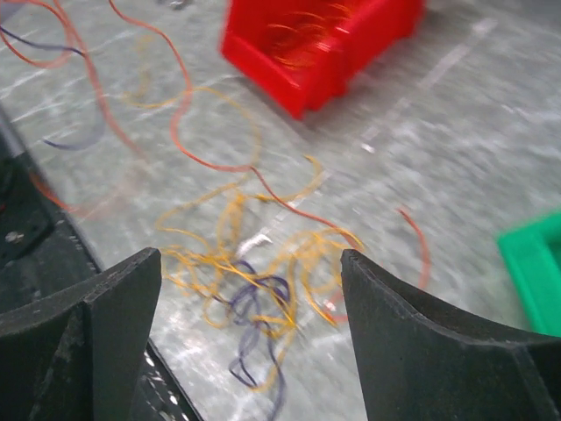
Is the fingertip distance to the red plastic bin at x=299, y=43 shorter than 190 mm?
(A) No (B) Yes
Answer:
A
